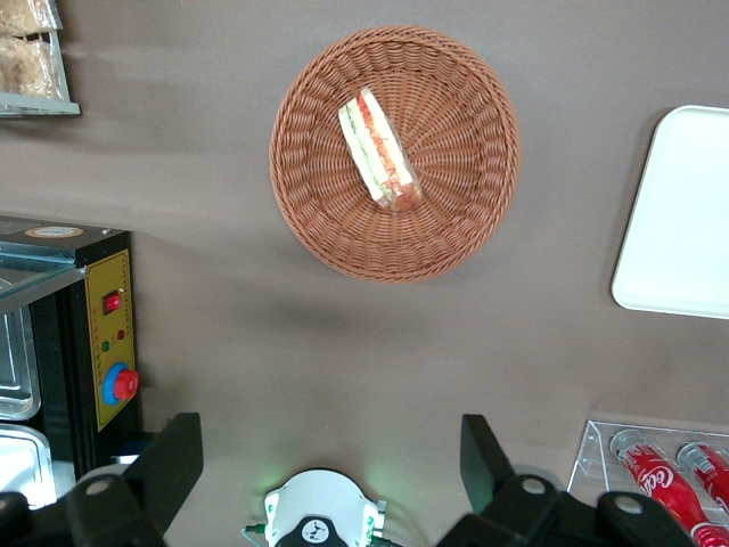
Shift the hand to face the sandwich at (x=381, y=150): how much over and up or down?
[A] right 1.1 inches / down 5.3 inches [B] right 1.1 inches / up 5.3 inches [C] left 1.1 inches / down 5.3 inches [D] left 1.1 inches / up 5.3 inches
[B] right 1.1 inches / up 5.3 inches
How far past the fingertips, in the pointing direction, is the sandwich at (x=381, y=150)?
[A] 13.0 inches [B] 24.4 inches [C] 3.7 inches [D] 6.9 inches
[A] 13.0 inches
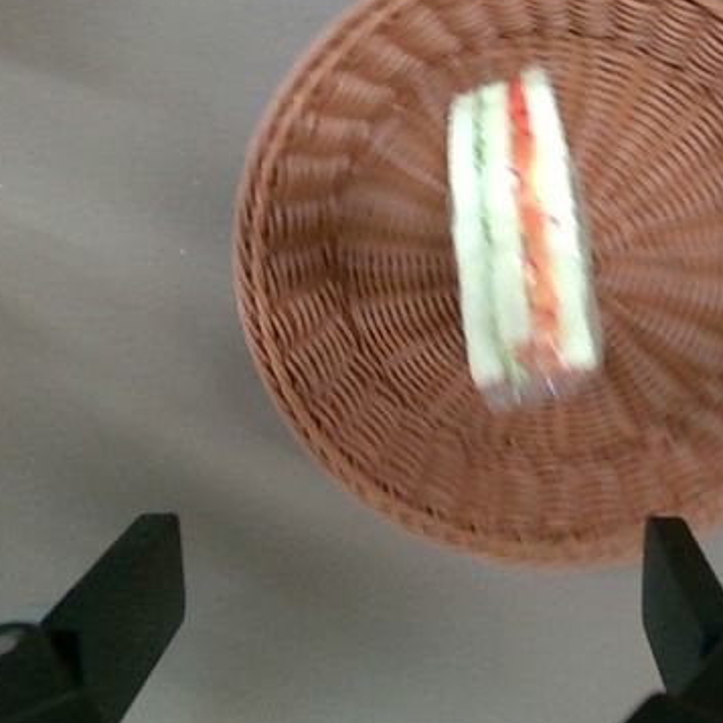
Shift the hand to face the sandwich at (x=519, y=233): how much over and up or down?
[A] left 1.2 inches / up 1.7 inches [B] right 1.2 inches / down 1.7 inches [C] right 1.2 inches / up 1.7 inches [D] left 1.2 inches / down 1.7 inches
[C] right 1.2 inches / up 1.7 inches
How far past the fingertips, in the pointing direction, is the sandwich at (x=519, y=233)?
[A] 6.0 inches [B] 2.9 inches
[A] 6.0 inches
